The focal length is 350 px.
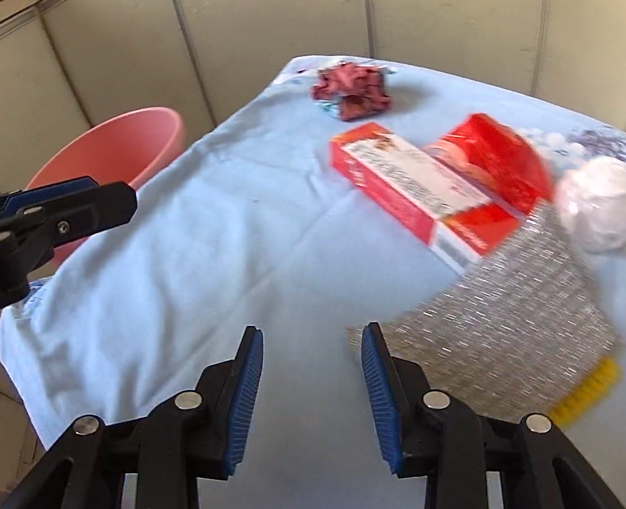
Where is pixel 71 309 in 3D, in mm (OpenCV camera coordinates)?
(-168, 39, 199)

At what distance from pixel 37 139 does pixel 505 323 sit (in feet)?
3.09

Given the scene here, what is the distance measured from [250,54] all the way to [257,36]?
0.05 m

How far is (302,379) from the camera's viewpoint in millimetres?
160

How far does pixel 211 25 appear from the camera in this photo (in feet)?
2.00

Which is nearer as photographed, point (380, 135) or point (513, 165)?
point (513, 165)

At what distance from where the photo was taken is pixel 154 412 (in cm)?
7.2

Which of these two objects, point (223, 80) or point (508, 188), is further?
point (223, 80)

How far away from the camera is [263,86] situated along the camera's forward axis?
28.84 inches

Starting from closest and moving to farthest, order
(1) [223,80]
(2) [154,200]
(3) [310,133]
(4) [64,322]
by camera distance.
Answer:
(4) [64,322], (2) [154,200], (3) [310,133], (1) [223,80]

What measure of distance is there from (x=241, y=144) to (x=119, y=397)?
22.5 cm

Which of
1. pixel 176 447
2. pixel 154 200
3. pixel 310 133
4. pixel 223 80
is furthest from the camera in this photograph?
pixel 223 80

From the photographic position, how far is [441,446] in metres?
0.06

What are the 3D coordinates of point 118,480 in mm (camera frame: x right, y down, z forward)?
(-47, 55, 61)

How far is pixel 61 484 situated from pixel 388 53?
79.4 cm

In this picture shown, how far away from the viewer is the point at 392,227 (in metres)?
0.21

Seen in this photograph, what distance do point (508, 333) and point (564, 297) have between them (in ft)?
0.12

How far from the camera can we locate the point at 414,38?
2.001 feet

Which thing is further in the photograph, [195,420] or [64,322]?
[64,322]

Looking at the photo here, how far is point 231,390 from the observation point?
0.09 m

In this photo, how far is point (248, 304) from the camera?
19.1cm

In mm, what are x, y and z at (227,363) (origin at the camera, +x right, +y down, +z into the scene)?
(-25, 32, 97)

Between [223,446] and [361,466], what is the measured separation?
0.09 metres
